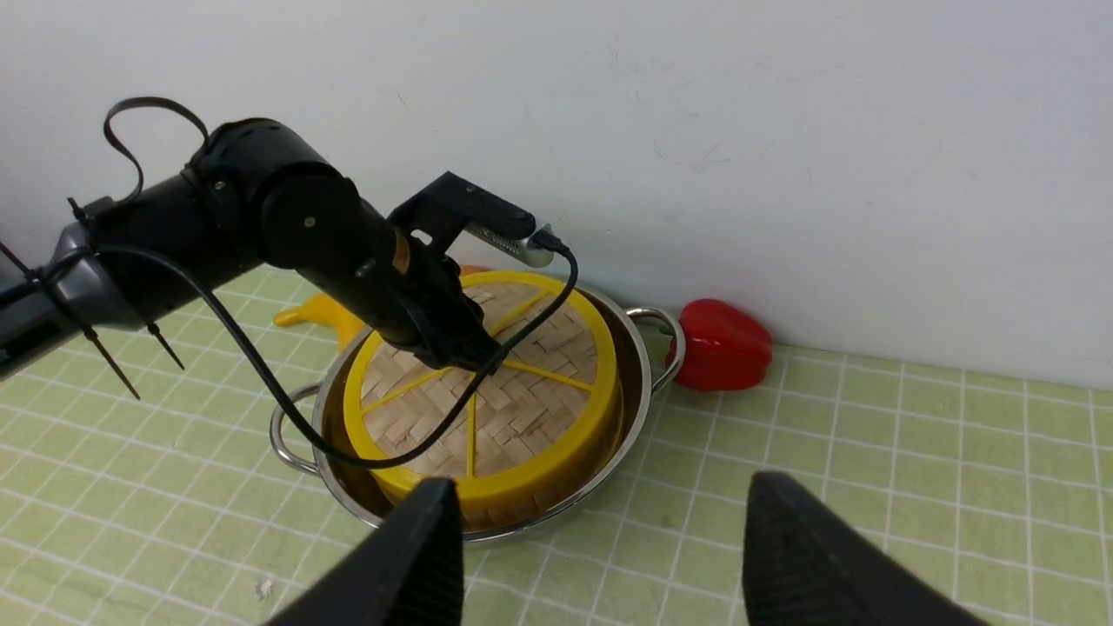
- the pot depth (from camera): 24.2in
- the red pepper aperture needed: 3.0in
